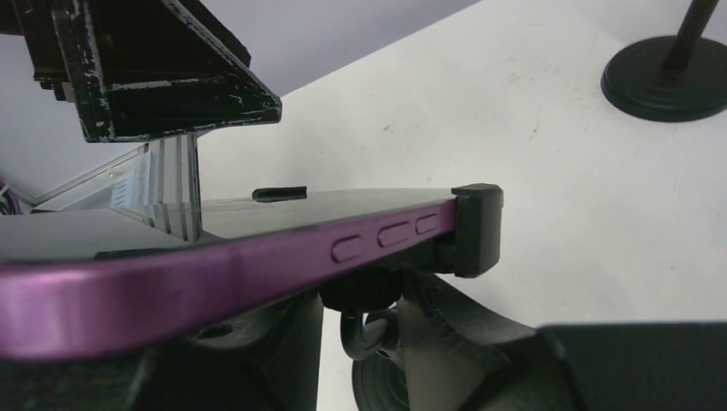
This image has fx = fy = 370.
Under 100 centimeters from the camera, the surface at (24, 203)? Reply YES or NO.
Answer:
YES
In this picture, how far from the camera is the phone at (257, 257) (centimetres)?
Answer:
about 6.1 centimeters
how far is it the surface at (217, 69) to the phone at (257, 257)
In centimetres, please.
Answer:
about 12.7 centimeters
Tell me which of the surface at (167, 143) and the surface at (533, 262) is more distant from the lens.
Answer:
the surface at (167, 143)
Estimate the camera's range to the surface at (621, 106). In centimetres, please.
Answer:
about 36.4 centimeters
